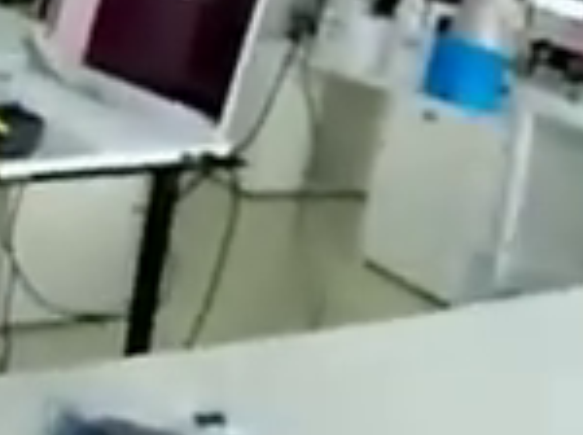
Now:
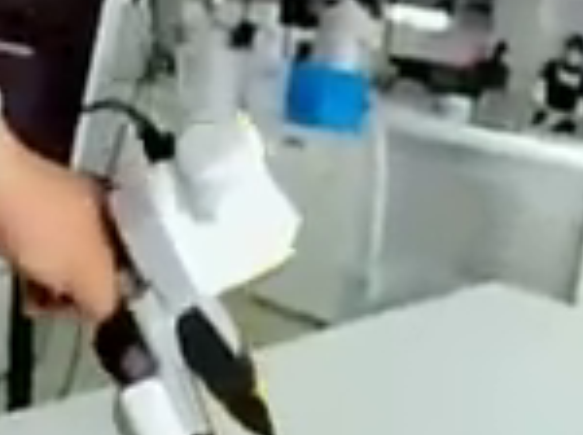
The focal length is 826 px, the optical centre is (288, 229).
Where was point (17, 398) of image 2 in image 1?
[136, 342]
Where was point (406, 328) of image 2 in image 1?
[535, 316]
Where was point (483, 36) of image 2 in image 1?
out of view
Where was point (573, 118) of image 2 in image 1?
out of view
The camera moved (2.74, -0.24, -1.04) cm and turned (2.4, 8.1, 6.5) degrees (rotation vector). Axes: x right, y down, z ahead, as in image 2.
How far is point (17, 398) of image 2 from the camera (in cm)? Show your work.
Same point in image 1: (136, 342)
Lens distortion: too large to triangulate
Depth ≈ 99.2 cm
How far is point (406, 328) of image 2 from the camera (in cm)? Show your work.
Same point in image 1: (535, 316)
Lens distortion: too large to triangulate
Depth ≈ 97.1 cm
